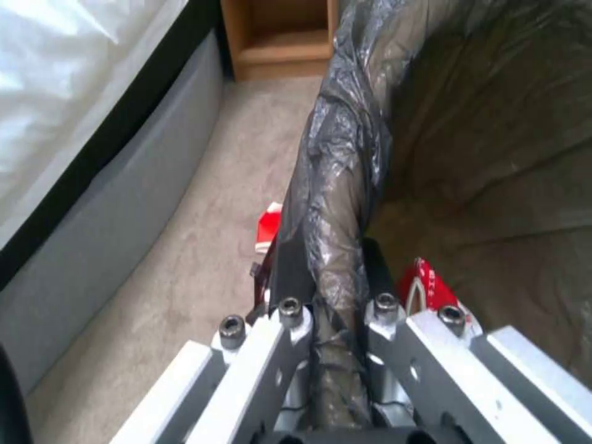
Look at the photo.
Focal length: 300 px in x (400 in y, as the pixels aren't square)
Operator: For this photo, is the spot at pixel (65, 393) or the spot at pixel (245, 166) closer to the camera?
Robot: the spot at pixel (65, 393)
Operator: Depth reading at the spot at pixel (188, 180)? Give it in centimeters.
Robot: 87.6 cm
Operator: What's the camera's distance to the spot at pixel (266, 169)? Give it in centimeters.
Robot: 89.6 cm
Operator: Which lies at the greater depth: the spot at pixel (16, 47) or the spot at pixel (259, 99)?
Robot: the spot at pixel (259, 99)
